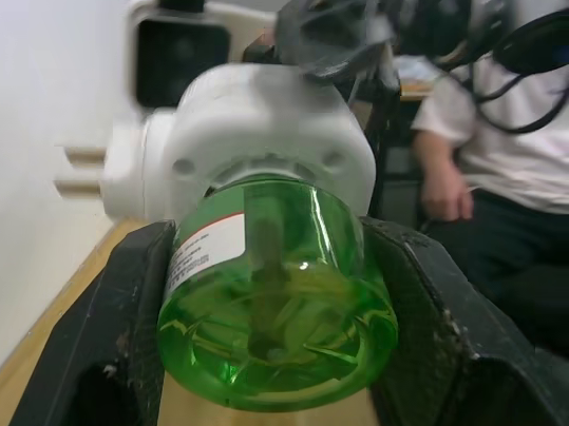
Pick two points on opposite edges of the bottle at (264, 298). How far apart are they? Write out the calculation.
Actual size ≈ 4.7 cm
Opposite edges: (224, 185), (304, 408)
Size in the image = sqrt((304 - 224)^2 + (408 - 185)^2) = 237 px
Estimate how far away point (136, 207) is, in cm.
11.5
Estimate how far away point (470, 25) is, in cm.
23.2
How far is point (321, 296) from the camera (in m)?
0.07
